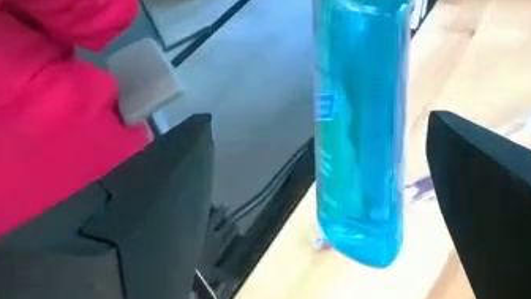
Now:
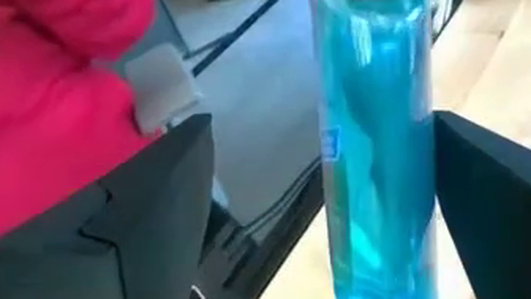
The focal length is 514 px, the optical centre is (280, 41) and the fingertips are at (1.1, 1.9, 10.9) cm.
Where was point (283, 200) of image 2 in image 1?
[269, 187]
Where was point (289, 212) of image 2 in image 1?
[276, 199]
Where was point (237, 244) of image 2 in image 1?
[228, 227]
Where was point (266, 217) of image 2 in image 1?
[253, 203]
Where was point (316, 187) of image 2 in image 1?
[302, 172]
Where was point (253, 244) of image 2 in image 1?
[242, 228]
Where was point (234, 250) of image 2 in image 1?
[226, 233]
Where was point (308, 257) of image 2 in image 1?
[296, 238]
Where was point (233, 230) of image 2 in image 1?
[223, 214]
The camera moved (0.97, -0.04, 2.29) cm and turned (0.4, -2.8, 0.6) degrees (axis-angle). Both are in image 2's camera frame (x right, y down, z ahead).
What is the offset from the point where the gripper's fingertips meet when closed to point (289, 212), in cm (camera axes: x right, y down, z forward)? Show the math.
In image 1: (276, 199)
Lens distortion: small
Corrected for the turn = (276, 199) rotated by (-0.4, 2.8, -0.6) degrees = (303, 203)
Parallax in x = 303 - 289 = 14 px
Pixels from centre = 303 - 280 = 23 px
Depth = (focal length · move right - pixels from centre · move ahead) / parallax = (514 · 0.97 - 23 · 2.29) / 14 = (498.58 - 52.67) / 14 = 445.91 / 14 = 31.9 cm
Right of the camera = (x - centre x) · depth / focal length = (289 - 280) · 31.9 / 514 = 0.6 cm
Down from the camera = (y - centre y) · depth / focal length = (212 - 41) · 31.9 / 514 = 10.6 cm
From the fingertips = (right, down, depth) - fingertips = (0.6, 10.6, 31.9) - (1.1, 1.9, 10.9) = (-0.5, 8.7, 21.0) cm
Between the fingers? no
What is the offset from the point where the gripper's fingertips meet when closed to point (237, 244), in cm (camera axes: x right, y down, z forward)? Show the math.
In image 1: (228, 227)
Lens distortion: small
Corrected for the turn = (228, 227) rotated by (-0.4, 2.8, -0.6) degrees = (255, 231)
Parallax in x = 255 - 237 = 18 px
Pixels from centre = 255 - 280 = -25 px
Depth = (focal length · move right - pixels from centre · move ahead) / parallax = (514 · 0.97 - (-25) · 2.29) / 18 = (498.58 - (-57.25)) / 18 = 555.83 / 18 = 30.9 cm
Right of the camera = (x - centre x) · depth / focal length = (237 - 280) · 30.9 / 514 = -2.6 cm
Down from the camera = (y - centre y) · depth / focal length = (244 - 41) · 30.9 / 514 = 12.2 cm
From the fingertips = (right, down, depth) - fingertips = (-2.6, 12.2, 30.9) - (1.1, 1.9, 10.9) = (-3.7, 10.3, 20.0) cm
Between the fingers? no
